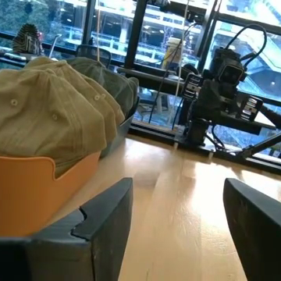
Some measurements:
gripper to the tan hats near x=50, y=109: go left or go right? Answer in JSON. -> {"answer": "left"}
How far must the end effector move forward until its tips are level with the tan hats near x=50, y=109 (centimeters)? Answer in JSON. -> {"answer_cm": 21.0}
